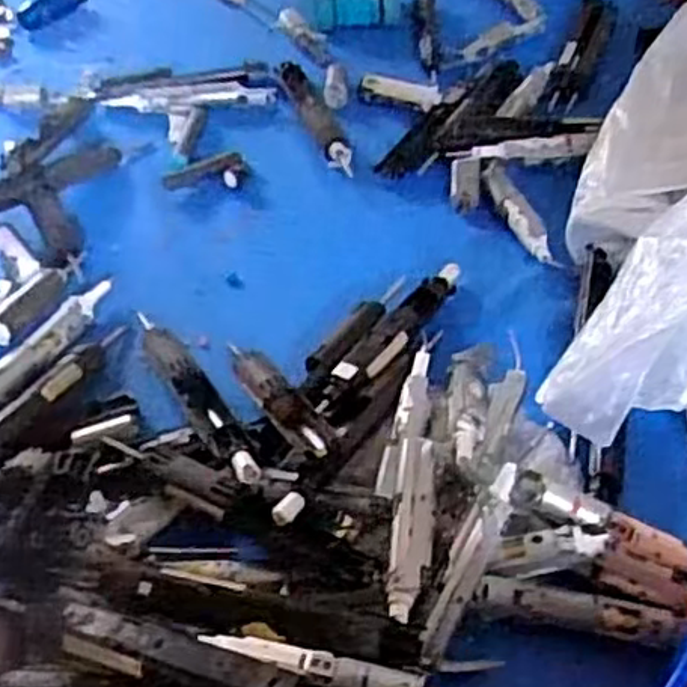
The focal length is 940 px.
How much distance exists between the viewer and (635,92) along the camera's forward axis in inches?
26.58

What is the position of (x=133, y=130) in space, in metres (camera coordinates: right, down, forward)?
(-0.159, -0.162, 0.731)

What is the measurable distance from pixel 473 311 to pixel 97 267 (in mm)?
245

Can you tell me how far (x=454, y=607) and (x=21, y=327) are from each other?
0.318 metres

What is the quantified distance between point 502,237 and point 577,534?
24.8 centimetres

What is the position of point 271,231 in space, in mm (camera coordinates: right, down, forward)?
(-48, -76, 643)

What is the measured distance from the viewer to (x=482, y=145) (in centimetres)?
66.1

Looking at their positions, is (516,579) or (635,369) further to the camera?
(516,579)

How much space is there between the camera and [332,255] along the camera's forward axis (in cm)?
62.3

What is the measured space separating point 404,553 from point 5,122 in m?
0.513

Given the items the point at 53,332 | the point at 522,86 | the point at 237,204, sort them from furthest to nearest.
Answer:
the point at 522,86
the point at 237,204
the point at 53,332

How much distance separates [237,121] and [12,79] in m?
0.209

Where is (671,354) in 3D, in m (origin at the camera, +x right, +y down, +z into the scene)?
(0.159, 0.005, 0.448)

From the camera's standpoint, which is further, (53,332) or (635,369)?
(53,332)

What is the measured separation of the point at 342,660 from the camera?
368mm

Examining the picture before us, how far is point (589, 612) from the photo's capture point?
0.414 metres

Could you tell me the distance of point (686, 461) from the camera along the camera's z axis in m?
0.489

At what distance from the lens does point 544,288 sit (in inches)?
22.51

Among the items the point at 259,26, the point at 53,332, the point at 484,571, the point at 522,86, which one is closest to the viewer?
the point at 484,571

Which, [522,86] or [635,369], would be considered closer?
[635,369]

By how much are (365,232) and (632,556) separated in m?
0.295

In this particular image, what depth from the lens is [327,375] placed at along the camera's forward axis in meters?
0.519

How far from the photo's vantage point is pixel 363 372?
51.1 cm
